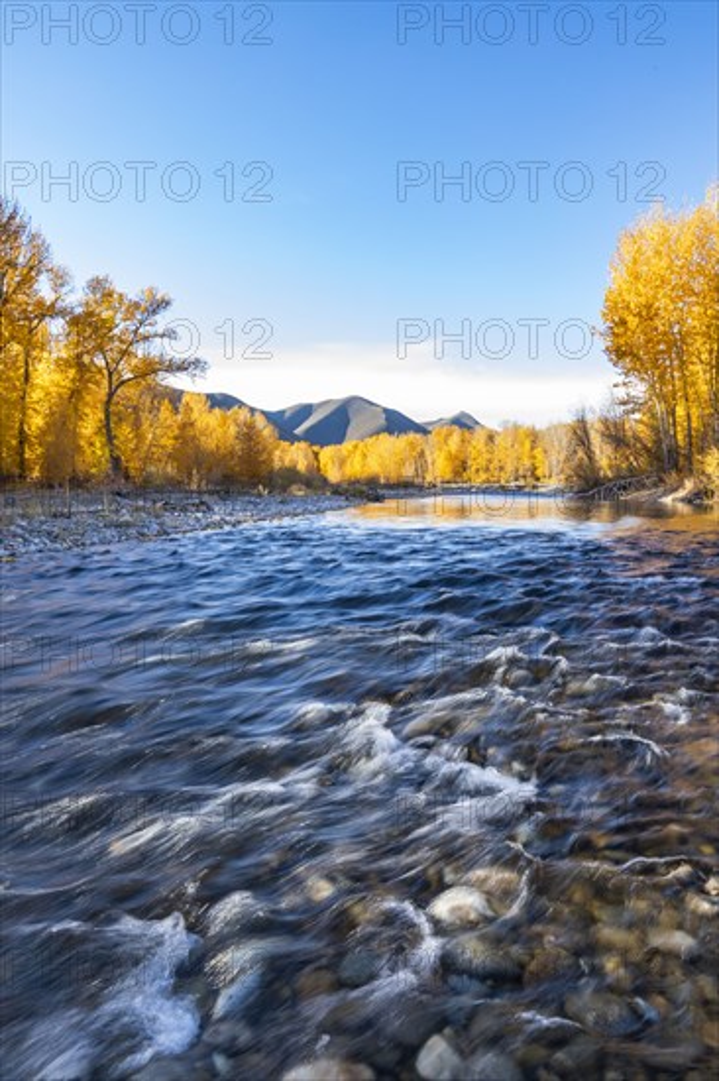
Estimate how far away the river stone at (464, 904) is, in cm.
237.7
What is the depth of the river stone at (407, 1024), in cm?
189.2
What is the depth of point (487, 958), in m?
2.12
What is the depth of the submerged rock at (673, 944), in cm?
211.1
